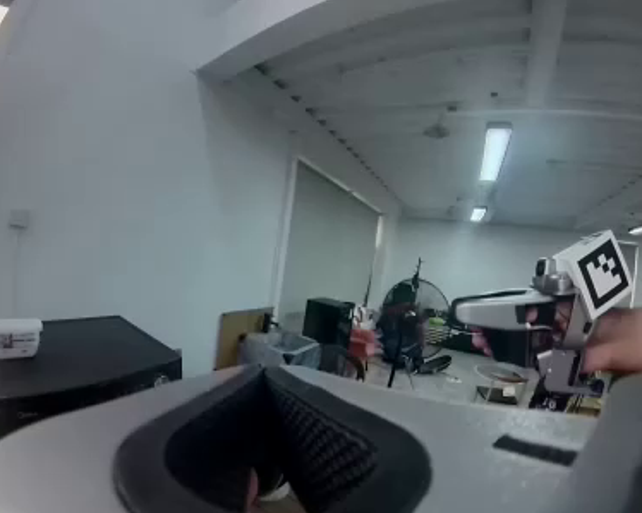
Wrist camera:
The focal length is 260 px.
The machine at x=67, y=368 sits 47 cm from the camera.
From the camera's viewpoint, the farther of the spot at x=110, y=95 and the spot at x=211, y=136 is the spot at x=211, y=136.
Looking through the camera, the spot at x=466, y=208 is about 528 cm away.
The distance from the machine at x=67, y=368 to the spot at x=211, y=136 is 164 cm.
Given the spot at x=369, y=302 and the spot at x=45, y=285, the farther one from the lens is the spot at x=369, y=302.
